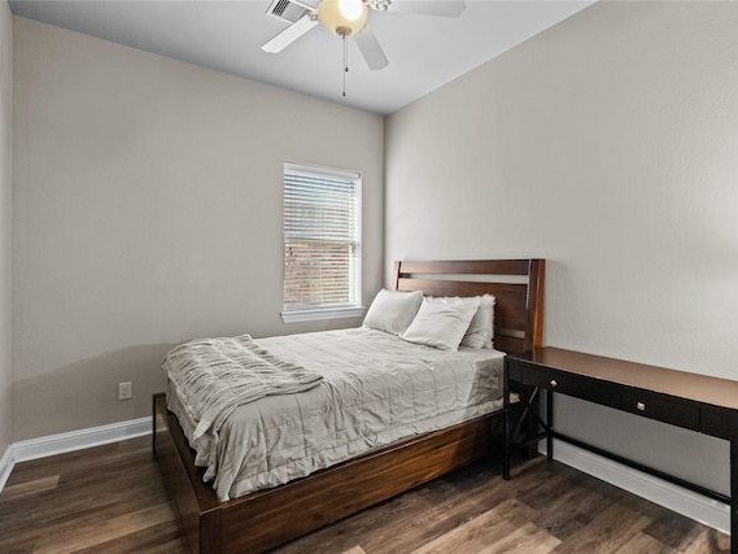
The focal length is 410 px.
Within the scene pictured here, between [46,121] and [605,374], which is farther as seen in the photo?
[46,121]

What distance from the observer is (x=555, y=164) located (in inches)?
104

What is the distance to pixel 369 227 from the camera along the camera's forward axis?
166 inches

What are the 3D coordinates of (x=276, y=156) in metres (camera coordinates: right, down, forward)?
(-0.81, -1.07, 3.62)

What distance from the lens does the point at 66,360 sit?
2.83 metres

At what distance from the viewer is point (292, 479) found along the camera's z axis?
1773 millimetres

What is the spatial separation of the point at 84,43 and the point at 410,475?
349 cm

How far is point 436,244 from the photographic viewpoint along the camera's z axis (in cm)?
363

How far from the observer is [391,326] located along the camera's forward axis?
331 cm

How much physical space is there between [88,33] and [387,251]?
2901 millimetres

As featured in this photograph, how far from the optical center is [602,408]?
7.82 feet

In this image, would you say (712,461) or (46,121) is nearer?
(712,461)

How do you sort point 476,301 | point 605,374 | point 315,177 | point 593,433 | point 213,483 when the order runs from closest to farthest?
point 213,483 < point 605,374 < point 593,433 < point 476,301 < point 315,177

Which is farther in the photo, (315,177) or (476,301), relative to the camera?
(315,177)

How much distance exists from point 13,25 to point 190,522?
316 cm

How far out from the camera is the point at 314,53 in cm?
302

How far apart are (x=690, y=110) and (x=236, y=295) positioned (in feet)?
10.6

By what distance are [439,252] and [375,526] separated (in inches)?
89.0

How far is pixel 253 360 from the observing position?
2271 millimetres

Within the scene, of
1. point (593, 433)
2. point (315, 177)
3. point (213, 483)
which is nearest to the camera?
point (213, 483)

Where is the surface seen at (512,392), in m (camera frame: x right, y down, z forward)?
(0.91, 0.73, 2.56)

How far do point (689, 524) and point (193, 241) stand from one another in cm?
354

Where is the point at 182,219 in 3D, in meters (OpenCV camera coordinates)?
(-1.45, -0.44, 3.20)
